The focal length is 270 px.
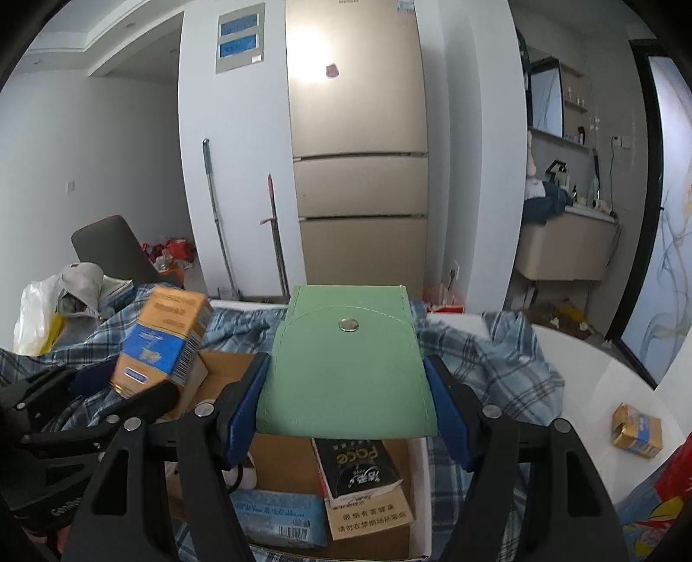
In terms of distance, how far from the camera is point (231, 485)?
14.0cm

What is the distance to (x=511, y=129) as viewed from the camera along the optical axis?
0.830 metres

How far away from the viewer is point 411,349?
0.399 feet

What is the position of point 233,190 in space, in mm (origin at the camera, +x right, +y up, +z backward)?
(-701, 614, -1486)

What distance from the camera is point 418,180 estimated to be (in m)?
0.935

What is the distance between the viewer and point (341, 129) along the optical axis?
0.862 metres

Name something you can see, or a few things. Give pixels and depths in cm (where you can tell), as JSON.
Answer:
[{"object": "tan carton", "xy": [367, 514], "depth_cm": 13.0}, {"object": "light blue packet", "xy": [277, 516]}, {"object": "open cardboard box", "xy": [414, 497], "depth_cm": 14.4}, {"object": "tall beige fridge", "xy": [358, 173], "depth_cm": 94.1}, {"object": "round metal snap", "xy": [349, 324], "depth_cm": 13.5}, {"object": "pale green pouch", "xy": [346, 367], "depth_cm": 11.4}]

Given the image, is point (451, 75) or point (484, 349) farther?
point (451, 75)

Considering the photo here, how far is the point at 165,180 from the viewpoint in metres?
2.454

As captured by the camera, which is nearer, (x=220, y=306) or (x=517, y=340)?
(x=517, y=340)

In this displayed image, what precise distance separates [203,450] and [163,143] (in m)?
3.570

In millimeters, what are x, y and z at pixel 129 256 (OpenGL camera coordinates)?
(-859, 129, -794)

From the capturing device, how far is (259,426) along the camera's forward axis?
9.2 cm

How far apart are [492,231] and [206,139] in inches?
67.50

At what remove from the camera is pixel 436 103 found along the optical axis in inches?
46.52

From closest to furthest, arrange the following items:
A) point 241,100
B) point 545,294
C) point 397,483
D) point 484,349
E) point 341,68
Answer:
point 397,483, point 484,349, point 341,68, point 241,100, point 545,294

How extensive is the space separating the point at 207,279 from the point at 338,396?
78.39 inches

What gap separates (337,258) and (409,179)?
43.8 centimetres
